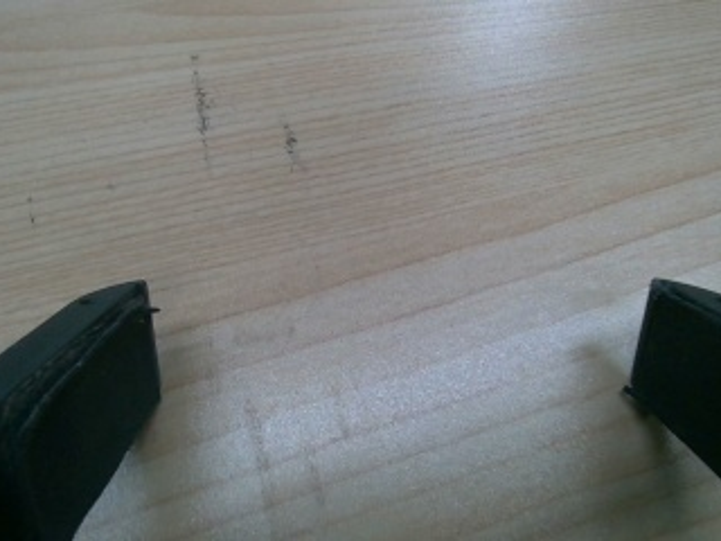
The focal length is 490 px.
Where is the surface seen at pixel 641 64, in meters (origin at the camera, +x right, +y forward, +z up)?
(0.077, 0.136, 0.057)

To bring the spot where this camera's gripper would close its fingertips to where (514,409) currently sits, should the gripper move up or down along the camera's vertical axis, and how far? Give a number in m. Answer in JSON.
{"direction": "down", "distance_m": 0.020}

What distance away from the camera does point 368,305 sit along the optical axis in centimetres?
10.3

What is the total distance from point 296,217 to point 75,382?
0.203ft

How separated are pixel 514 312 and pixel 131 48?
0.413ft

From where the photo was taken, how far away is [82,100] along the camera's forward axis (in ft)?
0.418

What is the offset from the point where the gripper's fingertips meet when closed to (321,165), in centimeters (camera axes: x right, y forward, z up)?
(-1.6, 0.6, 3.2)

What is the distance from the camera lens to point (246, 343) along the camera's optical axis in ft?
0.324

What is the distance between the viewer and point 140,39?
13.8 centimetres

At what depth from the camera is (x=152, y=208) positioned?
0.113m

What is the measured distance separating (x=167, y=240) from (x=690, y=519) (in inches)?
4.53

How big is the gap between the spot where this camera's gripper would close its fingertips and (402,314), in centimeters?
1.1

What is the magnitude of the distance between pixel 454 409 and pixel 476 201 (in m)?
0.048

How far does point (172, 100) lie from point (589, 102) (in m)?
0.110

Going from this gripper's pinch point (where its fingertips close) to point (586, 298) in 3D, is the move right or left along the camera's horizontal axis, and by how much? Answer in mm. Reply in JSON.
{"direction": "right", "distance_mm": 42}

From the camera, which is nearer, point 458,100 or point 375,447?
point 375,447

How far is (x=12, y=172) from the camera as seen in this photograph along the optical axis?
0.116 meters

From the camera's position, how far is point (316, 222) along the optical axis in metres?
0.112

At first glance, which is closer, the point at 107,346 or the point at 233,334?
the point at 107,346

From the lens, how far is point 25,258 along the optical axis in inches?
4.18

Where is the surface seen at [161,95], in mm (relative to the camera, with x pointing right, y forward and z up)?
(-54, 128, 47)

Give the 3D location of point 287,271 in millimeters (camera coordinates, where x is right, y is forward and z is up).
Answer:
(-16, 106, 0)

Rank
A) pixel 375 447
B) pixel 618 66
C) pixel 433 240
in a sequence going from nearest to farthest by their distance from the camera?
1. pixel 375 447
2. pixel 433 240
3. pixel 618 66

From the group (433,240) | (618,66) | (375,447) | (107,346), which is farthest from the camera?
(618,66)

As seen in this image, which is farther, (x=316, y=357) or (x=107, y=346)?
(x=316, y=357)

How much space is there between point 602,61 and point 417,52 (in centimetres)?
5.1

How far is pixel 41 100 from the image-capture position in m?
0.127
